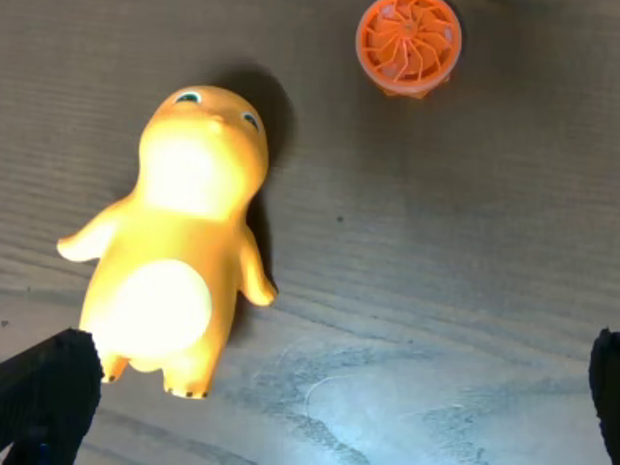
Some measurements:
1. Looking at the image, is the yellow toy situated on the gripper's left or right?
Left.
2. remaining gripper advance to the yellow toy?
12.0 cm.
